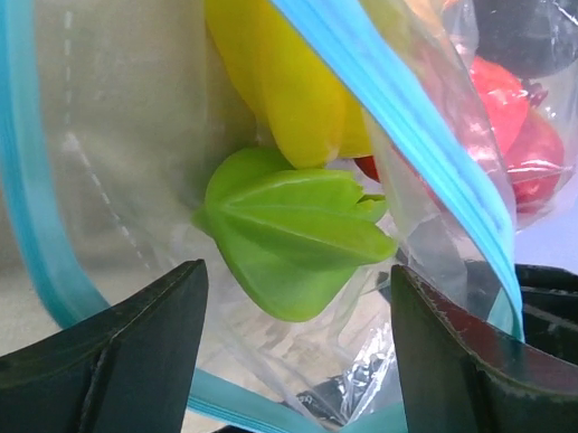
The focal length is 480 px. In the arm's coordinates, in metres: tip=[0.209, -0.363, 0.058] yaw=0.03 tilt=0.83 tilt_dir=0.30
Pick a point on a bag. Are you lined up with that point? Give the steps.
Bag: pixel (162, 170)
Spot straight below the gripper: (282, 261)
Gap right in the image ≈ -0.014 m
Gap up in the image ≈ 0.022 m
Image right, in the arm's axes = (cos(yaw), sin(yaw)) = (cos(0.03), sin(0.03)) = (1.000, 0.030)
Image up, in the arm's axes = (-sin(yaw), cos(yaw)) = (-0.030, 1.000)
Move = gap right · image right + gap up · image up = -0.014 · (1.000, 0.030) + 0.022 · (-0.030, 1.000) = (-0.015, 0.022) m
New position = tip + move = (0.209, -0.363) + (-0.015, 0.022) = (0.194, -0.341) m
Distance to move = √((-0.015)² + 0.022²) = 0.027 m
Lined up (within 0.02 m)? 0.027 ≥ 0.02, so no
